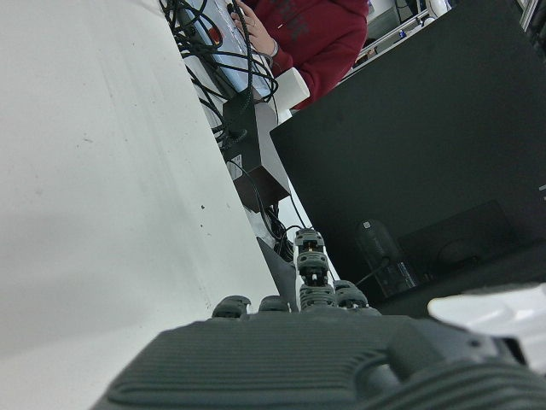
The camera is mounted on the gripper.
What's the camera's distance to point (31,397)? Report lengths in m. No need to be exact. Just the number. 0.18
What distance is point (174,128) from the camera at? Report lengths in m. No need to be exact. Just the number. 0.40
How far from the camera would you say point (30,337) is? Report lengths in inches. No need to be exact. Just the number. 7
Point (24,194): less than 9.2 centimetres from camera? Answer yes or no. no
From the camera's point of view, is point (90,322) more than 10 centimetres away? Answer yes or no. yes
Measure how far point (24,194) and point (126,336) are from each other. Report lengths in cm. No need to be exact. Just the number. 10
